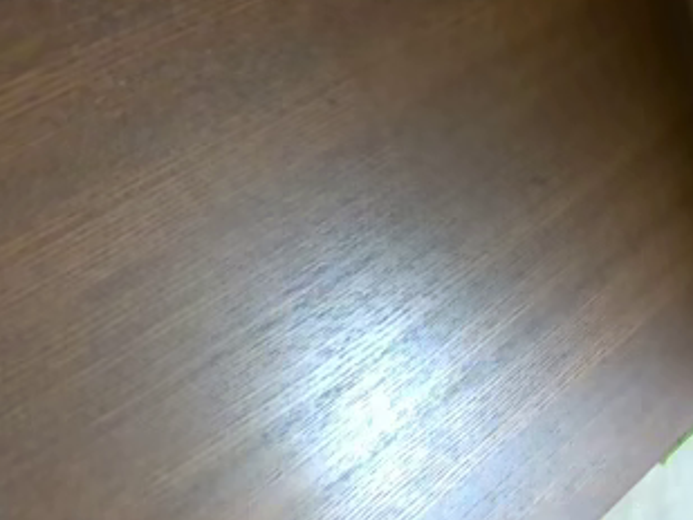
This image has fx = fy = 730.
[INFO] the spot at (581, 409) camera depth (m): 0.41
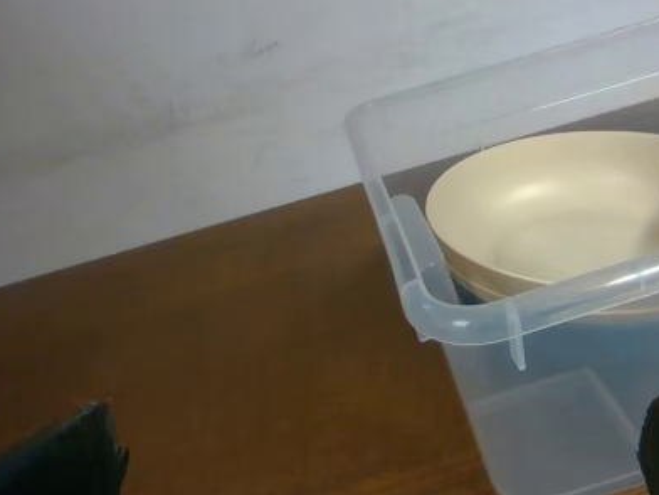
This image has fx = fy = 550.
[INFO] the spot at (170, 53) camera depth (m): 0.56
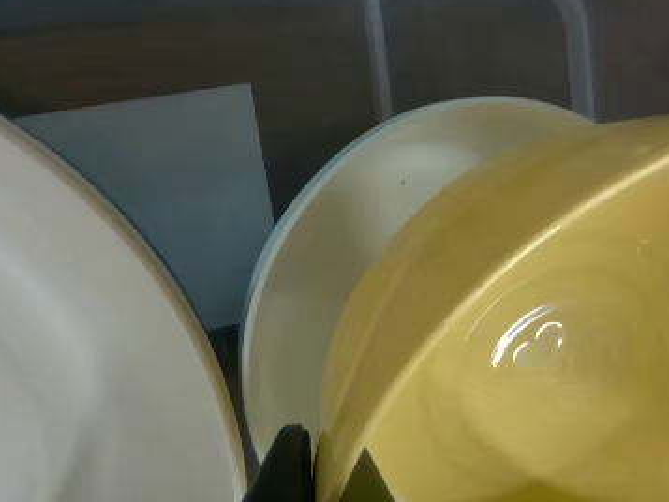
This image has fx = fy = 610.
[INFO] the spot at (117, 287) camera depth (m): 0.12
